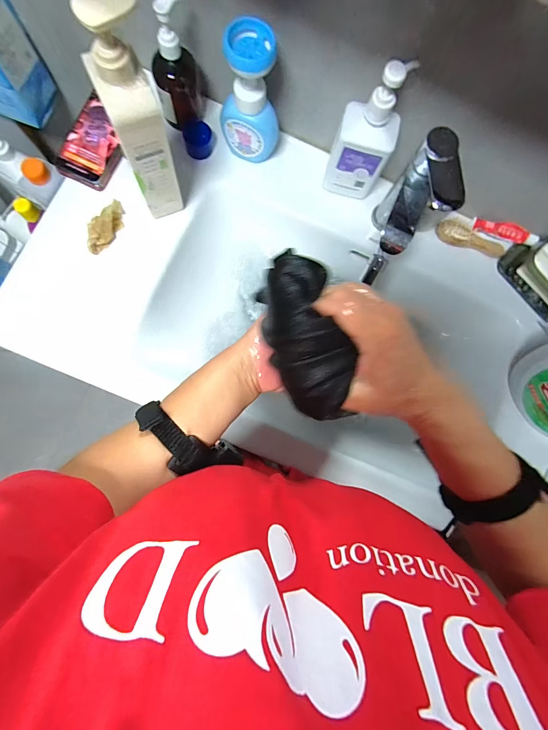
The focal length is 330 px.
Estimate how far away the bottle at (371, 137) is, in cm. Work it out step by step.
Opposite edges: (393, 59), (346, 196)
Actual size across the line of sight ≈ 20.5 cm
Size in pixels = √((393 - 346)² + (196 - 59)²) = 145 px
Depth = focal length × actual size / size in pixels = 330 × 20.5 / 145 = 46.7 cm
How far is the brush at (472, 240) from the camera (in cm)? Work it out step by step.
Opposite edges: (435, 228), (505, 250)
Actual size across the line of sight ≈ 12.6 cm
Size in pixels = √((505 - 435)² + (250 - 228)²) = 73 px
Depth = focal length × actual size / size in pixels = 330 × 12.6 / 73 = 57.0 cm
